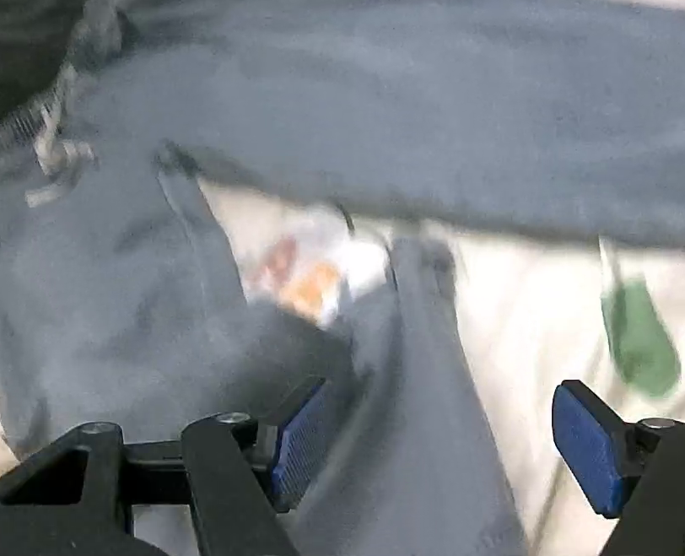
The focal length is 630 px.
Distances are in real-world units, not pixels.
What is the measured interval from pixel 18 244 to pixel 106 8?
12.55 inches

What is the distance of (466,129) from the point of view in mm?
443

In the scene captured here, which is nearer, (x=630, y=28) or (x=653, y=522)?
(x=653, y=522)

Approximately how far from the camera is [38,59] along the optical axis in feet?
2.391

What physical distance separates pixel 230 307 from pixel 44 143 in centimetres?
39.0

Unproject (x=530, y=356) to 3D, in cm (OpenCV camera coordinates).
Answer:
(10.9, 4.7, 35.5)

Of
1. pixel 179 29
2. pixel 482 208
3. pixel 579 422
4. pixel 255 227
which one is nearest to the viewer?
pixel 579 422

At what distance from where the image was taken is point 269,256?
466 mm

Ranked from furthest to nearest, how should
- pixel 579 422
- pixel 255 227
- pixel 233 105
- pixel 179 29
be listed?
1. pixel 179 29
2. pixel 233 105
3. pixel 255 227
4. pixel 579 422

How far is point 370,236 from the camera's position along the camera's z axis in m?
0.441

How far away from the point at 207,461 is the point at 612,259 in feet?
1.059

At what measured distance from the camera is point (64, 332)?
19.74 inches

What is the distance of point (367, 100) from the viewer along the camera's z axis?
50.3 centimetres

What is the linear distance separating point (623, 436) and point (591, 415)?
11 mm

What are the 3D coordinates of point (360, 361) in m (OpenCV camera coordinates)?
(0.011, 0.051, 0.388)

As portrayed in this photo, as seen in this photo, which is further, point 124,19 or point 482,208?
point 124,19

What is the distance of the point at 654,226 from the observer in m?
0.338

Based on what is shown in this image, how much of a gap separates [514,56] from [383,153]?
13.2cm

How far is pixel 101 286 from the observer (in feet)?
1.665

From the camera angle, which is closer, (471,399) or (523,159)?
(471,399)

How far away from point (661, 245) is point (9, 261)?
0.580 meters

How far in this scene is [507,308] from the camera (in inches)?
14.80

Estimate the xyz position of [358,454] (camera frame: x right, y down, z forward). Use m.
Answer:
(0.007, 0.098, 0.345)
